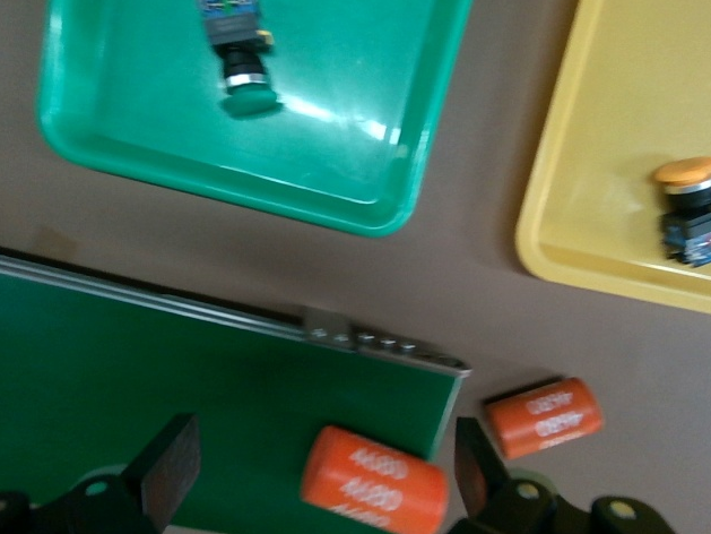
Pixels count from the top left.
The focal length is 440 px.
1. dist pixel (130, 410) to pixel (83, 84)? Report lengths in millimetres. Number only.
217
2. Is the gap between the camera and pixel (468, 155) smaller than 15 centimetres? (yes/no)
No.
